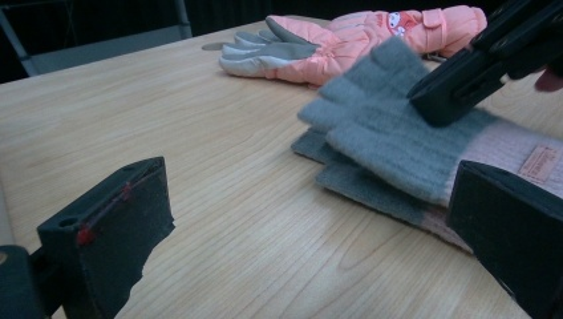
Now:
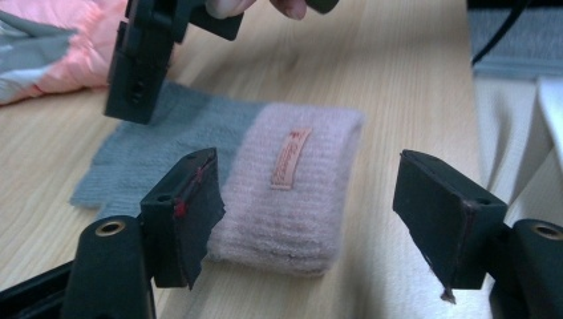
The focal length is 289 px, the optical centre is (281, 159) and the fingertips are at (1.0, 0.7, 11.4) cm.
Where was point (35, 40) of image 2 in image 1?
[289, 43]
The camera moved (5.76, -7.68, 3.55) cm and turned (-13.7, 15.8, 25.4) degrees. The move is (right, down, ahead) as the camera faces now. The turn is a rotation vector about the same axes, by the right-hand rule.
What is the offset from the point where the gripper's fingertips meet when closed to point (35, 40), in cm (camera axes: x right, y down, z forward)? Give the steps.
In image 1: (289, 43)
Lens distortion: small
Corrected for the turn = (289, 43) rotated by (13.7, -15.8, -25.4) degrees = (126, -27)
Shift in x = 126 - 35 = 91 px
Pixels from centre = 126 - 281 = -155 px
Depth = (focal length * move right - pixels from centre * move ahead) / shift = (289 * 5.76 - (-155) * 3.55) / 91 = (1664.64 - (-550.25)) / 91 = 2214.89 / 91 = 24.3 cm
Right of the camera: about -20.9 cm
Down from the camera: about -10.1 cm
From the fingertips = (right, down, depth) - fingertips = (-20.9, -10.1, 24.3) - (1.0, 0.7, 11.4) = (-21.9, -10.8, 12.9) cm
Is that point where the fingertips would close? no
